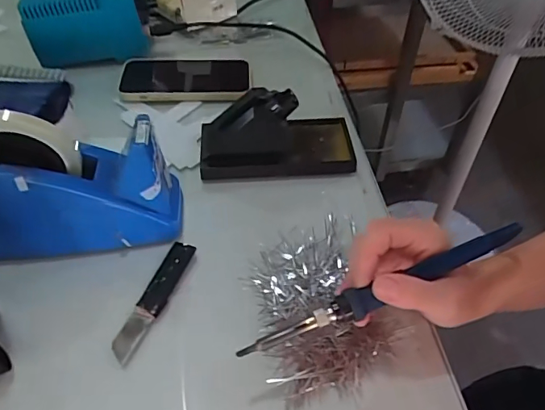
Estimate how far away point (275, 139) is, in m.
0.448
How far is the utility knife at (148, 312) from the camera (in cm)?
38.0
